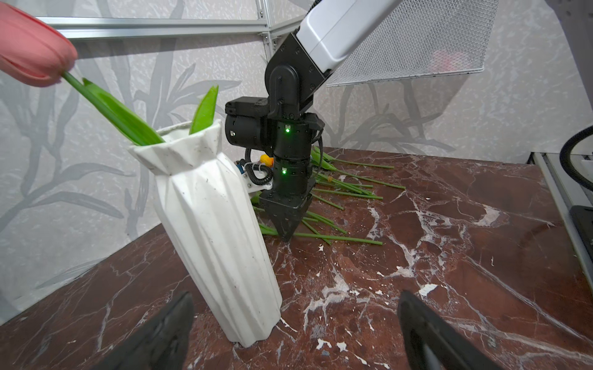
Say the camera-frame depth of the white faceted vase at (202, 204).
167mm
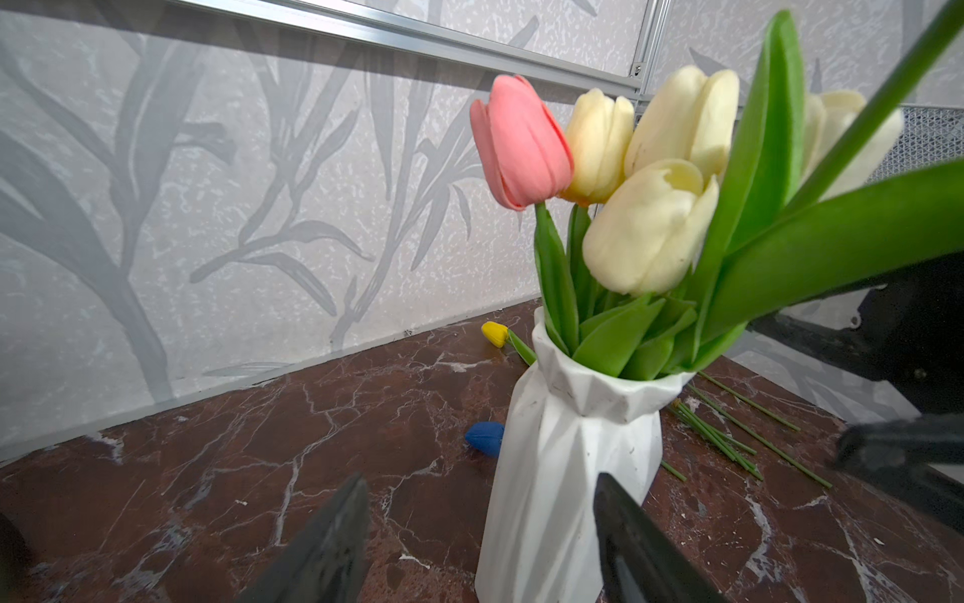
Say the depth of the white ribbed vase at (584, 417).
144mm
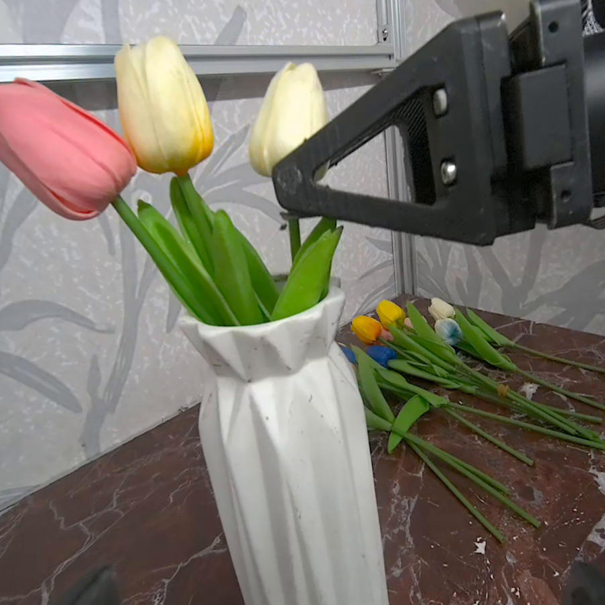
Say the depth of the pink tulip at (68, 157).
147mm
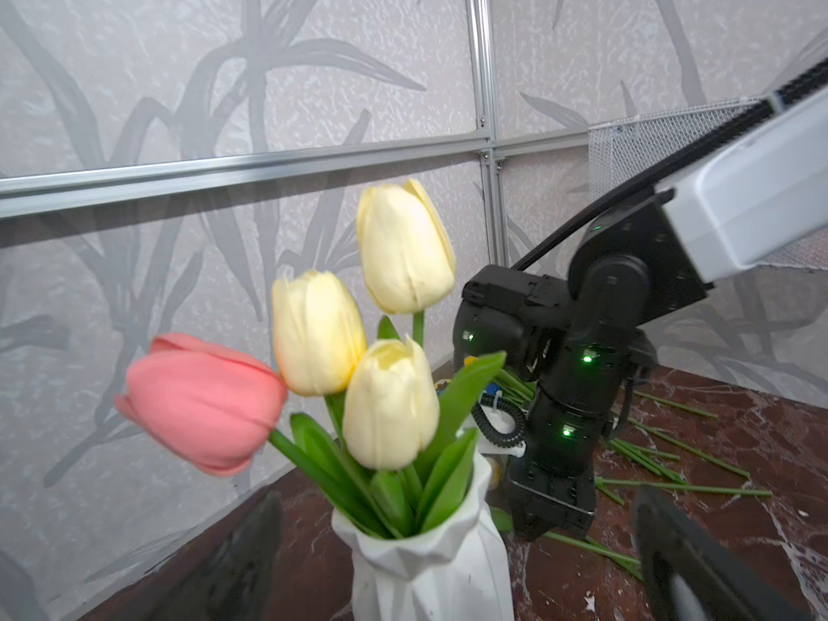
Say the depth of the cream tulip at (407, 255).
121mm
